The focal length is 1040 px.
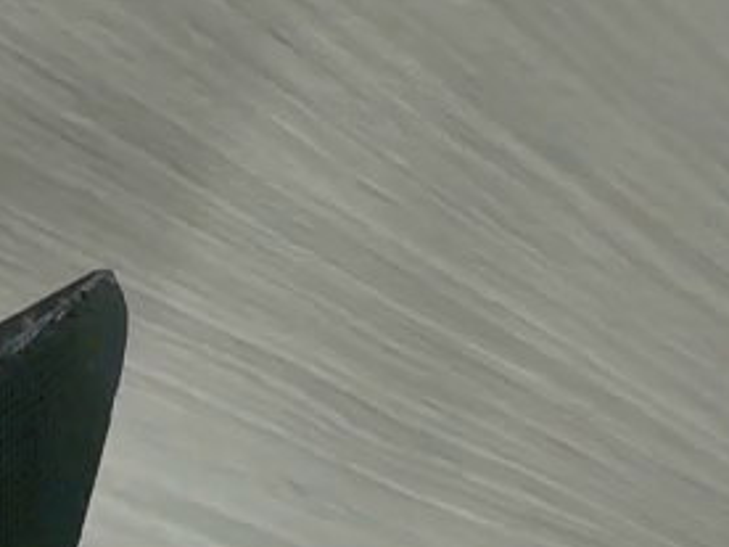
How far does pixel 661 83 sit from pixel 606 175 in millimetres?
46

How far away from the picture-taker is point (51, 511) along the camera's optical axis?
0.424ft

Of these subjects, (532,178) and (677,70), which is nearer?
(532,178)

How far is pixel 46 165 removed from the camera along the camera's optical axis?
0.274 m

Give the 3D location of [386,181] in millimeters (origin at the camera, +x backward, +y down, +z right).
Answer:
(-325, -29, 7)

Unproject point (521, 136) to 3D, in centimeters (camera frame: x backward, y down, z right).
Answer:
(-35.1, -4.7, 5.4)

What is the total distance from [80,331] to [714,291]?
1.053 ft

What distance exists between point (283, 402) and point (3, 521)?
199mm

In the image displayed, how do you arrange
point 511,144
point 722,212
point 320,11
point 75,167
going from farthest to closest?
point 722,212, point 511,144, point 320,11, point 75,167

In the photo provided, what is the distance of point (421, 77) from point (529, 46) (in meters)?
0.047

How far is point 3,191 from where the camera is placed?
269 mm

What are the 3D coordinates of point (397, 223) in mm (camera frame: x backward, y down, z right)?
(-329, -16, 11)

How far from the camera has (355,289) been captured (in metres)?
0.323

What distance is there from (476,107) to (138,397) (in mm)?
140

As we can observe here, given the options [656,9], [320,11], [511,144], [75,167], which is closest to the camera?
[75,167]

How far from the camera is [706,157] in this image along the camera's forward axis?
398mm

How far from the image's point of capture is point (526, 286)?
357 millimetres

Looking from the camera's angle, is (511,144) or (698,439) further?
(698,439)

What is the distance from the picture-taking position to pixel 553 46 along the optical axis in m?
0.355

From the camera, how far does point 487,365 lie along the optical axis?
1.152 feet

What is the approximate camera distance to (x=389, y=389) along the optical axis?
1.090 feet

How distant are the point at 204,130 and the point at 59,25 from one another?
0.048 m
